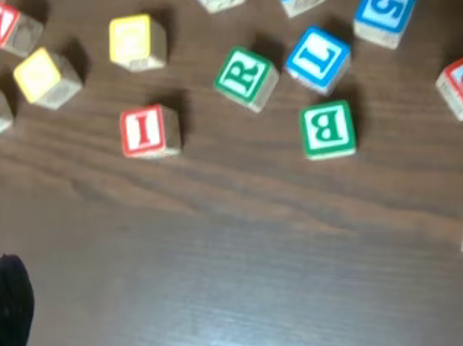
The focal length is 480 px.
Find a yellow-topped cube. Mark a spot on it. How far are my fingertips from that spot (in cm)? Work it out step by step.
Where the fingertips would meet: pixel (249, 288), depth ≈ 9.5 cm
Yellow-topped cube: pixel (136, 34), depth ≈ 32.6 cm
Forward = object depth - fingertip depth = 32.6 - 9.5 = 23.1 cm
Right of the fingertips ≈ -7.8 cm
Down from the fingertips ≈ -9.0 cm
Straight-line distance = √(forward² + right² + down²) = √(23.1² + (-7.8)² + (-9.0)²) = 26.0 cm
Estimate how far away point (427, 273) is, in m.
0.29
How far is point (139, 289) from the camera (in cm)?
32.7
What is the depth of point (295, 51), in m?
0.30
